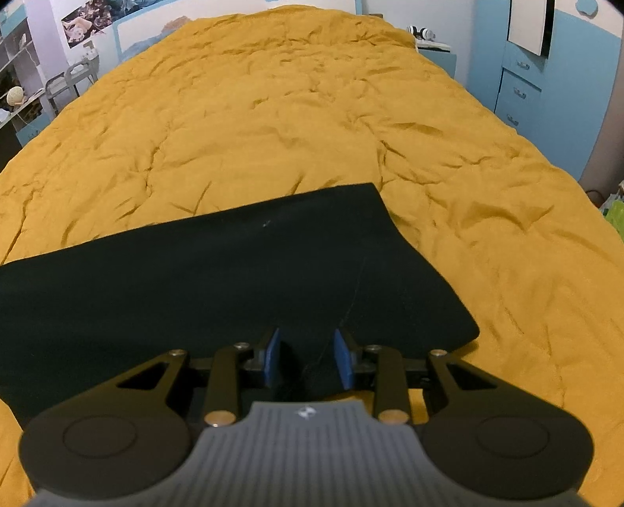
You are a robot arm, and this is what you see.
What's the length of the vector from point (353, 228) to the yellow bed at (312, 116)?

It's about 27.8cm.

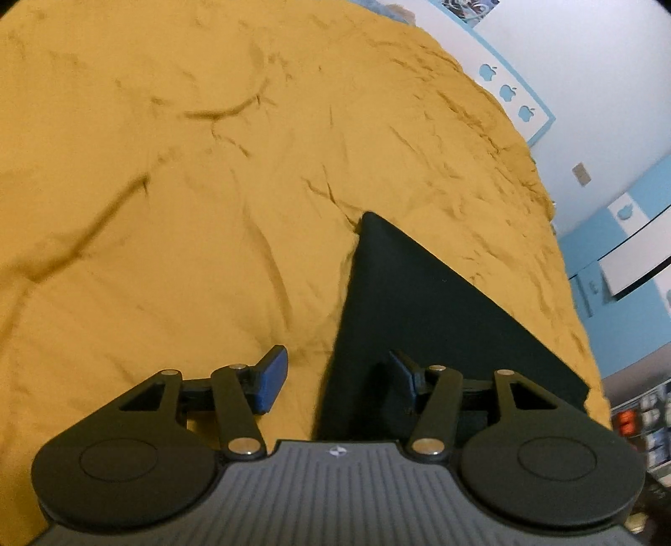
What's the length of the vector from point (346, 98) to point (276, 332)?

It's about 44.6cm.

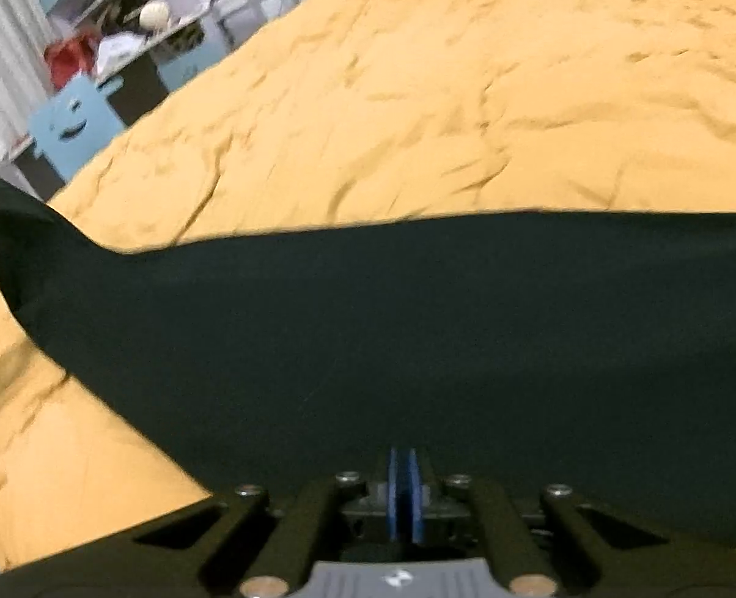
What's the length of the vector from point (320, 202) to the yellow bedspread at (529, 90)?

It's about 26.1cm.

